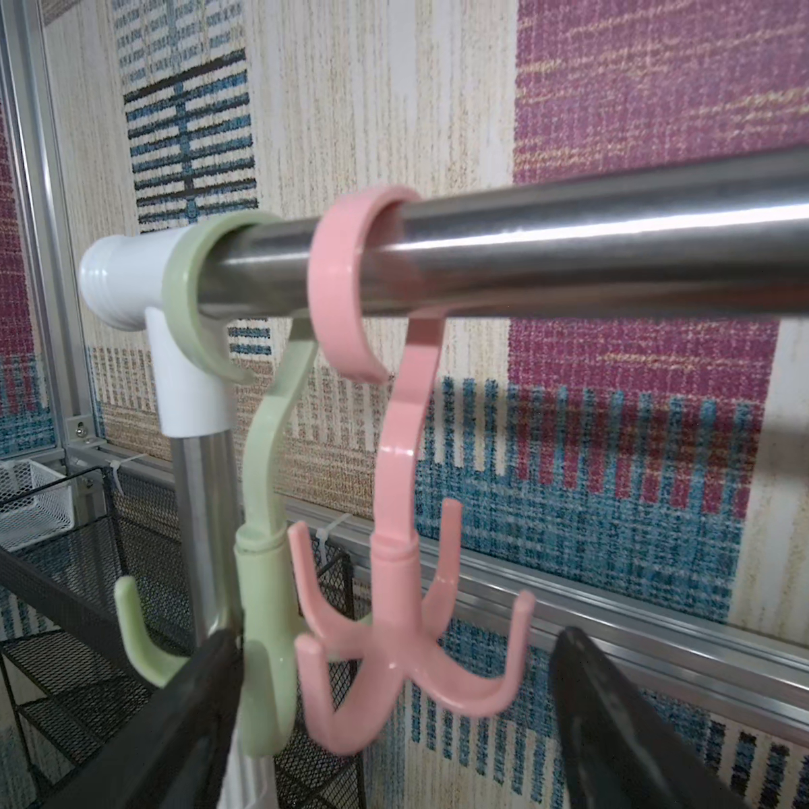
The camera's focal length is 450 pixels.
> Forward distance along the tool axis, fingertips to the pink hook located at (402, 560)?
The pink hook located at (402, 560): 1.6 cm.
